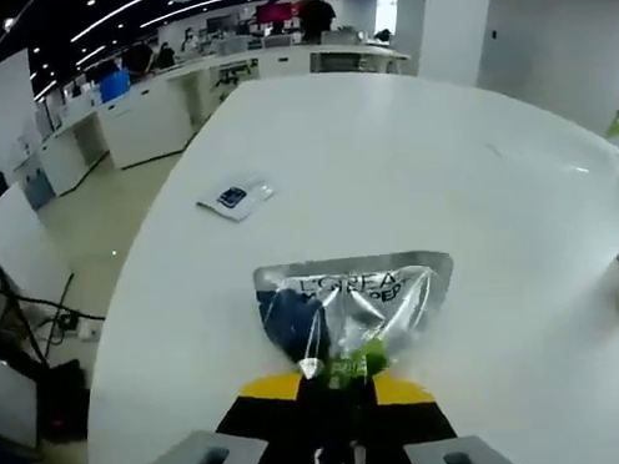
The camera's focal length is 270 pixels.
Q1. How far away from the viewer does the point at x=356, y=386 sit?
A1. It's about 92mm away.

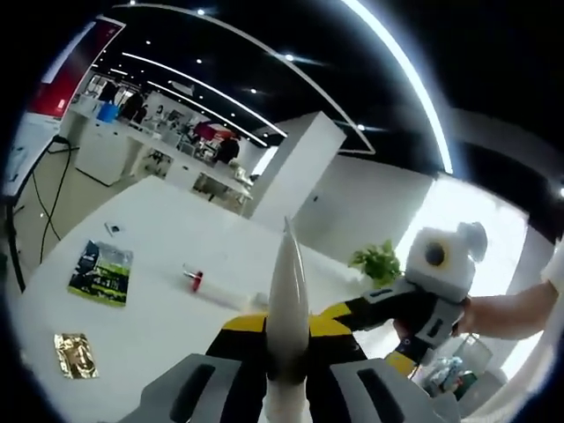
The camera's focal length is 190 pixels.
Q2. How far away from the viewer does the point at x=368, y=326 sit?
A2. It's about 156mm away.

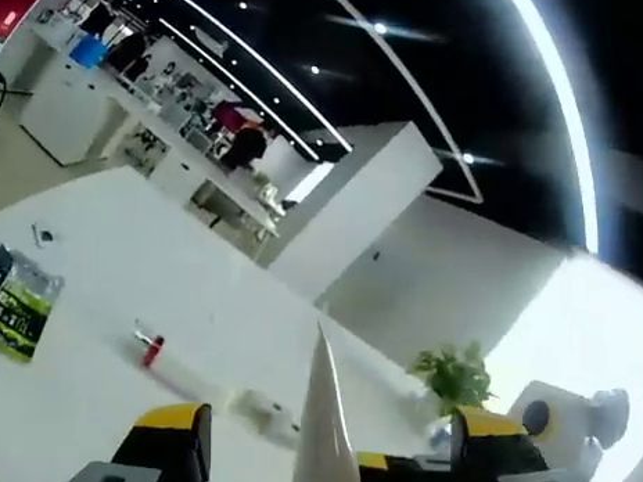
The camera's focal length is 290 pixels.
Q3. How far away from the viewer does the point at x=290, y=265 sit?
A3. It's about 2917mm away.

